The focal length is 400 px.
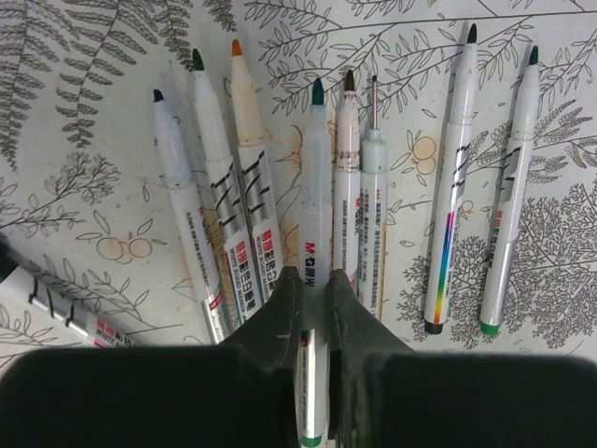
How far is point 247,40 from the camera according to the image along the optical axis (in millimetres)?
137

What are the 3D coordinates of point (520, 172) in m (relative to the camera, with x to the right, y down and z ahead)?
(0.095, -0.022, 0.167)

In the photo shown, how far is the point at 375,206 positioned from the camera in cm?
15.8

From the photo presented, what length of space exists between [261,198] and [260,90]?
1.50 inches

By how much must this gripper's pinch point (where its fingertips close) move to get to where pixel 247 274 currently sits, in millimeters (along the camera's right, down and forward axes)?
(-27, 0, 11)

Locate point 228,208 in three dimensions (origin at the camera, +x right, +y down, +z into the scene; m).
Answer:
(-0.025, -0.006, 0.148)

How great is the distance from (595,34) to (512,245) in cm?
9.5

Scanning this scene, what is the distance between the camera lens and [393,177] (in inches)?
6.54

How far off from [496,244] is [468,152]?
0.164 ft

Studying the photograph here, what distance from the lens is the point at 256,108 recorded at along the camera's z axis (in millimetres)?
140

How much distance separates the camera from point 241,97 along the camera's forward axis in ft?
0.45

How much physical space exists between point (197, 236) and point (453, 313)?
0.13 meters

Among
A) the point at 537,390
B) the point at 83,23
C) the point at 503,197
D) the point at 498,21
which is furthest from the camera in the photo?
the point at 503,197

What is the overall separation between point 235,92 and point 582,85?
0.489ft

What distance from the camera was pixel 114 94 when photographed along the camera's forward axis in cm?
13.5

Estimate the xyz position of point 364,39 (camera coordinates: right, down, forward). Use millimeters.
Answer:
(24, -66, 143)

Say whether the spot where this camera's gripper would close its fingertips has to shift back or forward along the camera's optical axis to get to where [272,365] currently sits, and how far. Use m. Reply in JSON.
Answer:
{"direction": "back", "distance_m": 0.084}

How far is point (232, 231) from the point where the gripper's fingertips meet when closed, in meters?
0.04

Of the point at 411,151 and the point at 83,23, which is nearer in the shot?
the point at 83,23

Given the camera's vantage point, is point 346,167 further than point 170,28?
Yes

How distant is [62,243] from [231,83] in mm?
84

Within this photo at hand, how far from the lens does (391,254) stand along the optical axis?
18.0cm

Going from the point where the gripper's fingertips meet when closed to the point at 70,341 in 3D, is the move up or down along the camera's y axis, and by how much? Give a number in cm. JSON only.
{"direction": "down", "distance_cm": 2.7}

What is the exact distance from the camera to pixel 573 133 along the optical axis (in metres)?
0.18

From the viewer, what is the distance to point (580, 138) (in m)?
0.18

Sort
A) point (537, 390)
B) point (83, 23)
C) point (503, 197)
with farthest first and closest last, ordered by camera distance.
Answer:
1. point (503, 197)
2. point (83, 23)
3. point (537, 390)

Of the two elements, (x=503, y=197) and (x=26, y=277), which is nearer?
(x=26, y=277)
